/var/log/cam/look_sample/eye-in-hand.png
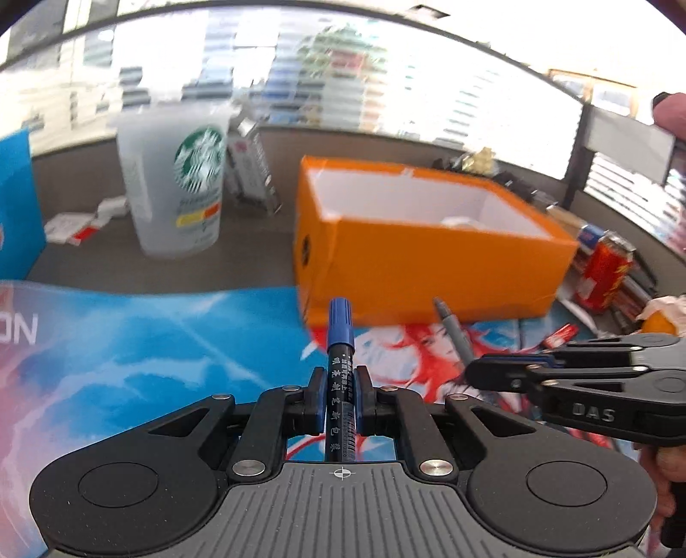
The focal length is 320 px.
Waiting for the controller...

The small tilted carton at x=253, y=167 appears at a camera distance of 39.3cm.
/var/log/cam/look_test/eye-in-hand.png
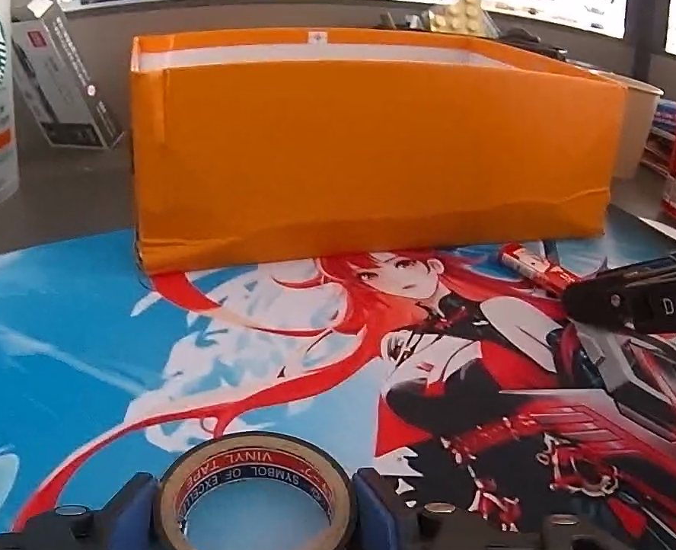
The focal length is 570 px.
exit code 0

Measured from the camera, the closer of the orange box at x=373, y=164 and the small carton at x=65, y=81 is the orange box.
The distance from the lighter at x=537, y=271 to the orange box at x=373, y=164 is 10.2cm.
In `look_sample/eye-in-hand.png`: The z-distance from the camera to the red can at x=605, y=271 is 34.0cm.
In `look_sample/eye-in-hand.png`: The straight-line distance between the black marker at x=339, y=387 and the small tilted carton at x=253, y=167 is 35.9cm.
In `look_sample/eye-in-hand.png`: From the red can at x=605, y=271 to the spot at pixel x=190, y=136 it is 54.1cm.
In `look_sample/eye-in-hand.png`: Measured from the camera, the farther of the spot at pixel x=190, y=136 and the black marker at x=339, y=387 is the spot at pixel x=190, y=136.
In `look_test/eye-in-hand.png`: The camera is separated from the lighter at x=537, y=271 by 29.0cm.
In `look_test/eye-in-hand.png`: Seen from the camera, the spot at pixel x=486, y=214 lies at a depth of 31.3cm.
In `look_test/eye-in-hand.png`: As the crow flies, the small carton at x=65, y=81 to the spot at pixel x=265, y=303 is 30.0cm.
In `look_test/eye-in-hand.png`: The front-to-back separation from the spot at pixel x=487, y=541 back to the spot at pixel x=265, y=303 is 17.0cm.
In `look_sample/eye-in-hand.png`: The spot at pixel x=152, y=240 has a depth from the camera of 32.7cm.
